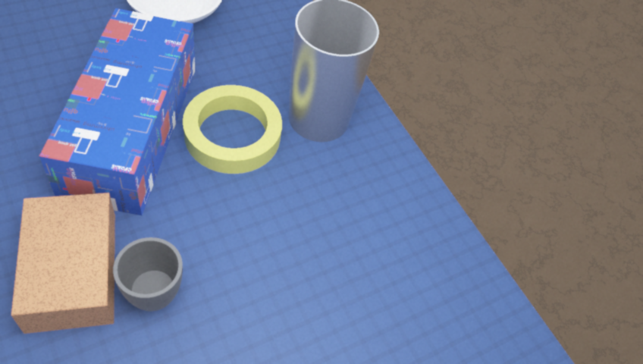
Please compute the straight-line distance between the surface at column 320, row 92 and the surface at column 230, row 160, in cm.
11.8
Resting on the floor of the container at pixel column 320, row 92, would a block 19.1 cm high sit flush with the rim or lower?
no
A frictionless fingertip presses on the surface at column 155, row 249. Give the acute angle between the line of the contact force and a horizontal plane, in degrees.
5
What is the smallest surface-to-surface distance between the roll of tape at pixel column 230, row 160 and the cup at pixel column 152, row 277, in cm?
12.0
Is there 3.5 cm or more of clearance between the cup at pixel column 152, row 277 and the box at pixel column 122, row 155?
yes
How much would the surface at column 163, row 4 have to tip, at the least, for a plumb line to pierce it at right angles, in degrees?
0
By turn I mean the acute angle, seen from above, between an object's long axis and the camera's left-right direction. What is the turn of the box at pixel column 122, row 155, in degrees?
82
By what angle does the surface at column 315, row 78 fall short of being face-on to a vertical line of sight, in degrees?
88
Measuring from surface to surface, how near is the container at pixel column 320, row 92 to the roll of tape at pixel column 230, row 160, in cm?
1.4
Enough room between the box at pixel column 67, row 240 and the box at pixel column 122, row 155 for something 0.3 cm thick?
yes
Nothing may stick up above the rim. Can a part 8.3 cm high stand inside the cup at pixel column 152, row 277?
no
